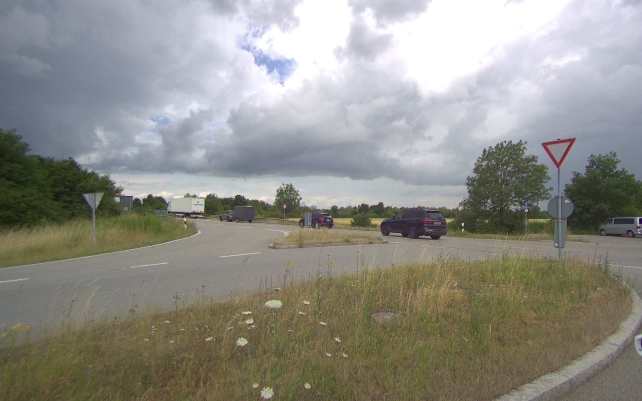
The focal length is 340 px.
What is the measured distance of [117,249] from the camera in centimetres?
1253

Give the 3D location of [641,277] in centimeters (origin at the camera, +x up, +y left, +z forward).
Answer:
(-167, -718, 742)

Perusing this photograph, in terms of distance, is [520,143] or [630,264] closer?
[630,264]

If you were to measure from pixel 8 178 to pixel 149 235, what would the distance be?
13816mm

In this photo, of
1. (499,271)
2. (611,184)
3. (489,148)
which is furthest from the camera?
(611,184)

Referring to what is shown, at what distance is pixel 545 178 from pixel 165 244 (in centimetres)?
3215

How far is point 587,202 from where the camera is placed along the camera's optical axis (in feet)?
127

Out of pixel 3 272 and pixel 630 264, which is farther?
pixel 630 264

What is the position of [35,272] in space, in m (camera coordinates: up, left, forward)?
(-1.61, 6.61, 7.85)

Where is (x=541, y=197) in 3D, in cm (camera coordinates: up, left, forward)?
(30, -2012, 3038)

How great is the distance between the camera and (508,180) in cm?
3018

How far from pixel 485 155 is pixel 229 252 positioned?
29154 millimetres

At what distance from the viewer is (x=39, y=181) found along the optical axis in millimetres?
25465

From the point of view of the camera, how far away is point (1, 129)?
78.7 ft

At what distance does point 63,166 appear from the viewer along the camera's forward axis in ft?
101

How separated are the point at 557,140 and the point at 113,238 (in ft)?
59.4

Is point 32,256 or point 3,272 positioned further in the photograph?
point 32,256

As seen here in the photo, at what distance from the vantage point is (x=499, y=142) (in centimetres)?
3148

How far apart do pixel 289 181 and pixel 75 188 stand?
32.2m

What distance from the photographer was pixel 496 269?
663cm

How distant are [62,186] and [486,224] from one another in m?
39.0

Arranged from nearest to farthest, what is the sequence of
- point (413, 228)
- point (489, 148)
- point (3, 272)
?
point (3, 272) → point (413, 228) → point (489, 148)

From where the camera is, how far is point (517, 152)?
3086 centimetres
